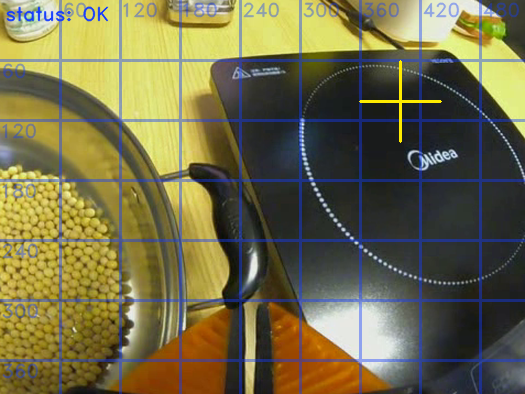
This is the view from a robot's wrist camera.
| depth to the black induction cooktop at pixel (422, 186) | 0.211 m |
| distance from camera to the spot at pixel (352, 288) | 0.173 m |
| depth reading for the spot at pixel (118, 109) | 0.268 m |
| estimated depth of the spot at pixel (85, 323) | 0.175 m |
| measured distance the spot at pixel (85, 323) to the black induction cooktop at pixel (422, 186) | 0.225 m |
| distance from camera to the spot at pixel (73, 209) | 0.203 m |
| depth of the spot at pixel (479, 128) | 0.250 m |
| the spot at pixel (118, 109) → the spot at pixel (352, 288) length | 0.235 m |
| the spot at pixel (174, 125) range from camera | 0.269 m |
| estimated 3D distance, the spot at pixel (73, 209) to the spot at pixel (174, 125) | 0.112 m |
